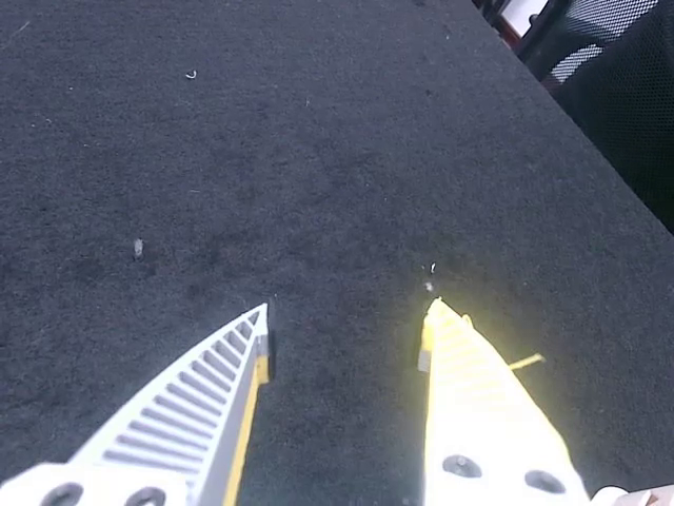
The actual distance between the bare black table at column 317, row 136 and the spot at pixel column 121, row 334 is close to sixteen centimetres.
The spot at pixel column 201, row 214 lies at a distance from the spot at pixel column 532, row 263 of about twenty-one centimetres.
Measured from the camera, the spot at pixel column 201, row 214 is twenty-four centimetres away.
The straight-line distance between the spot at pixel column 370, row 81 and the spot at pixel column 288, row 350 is twenty-one centimetres.
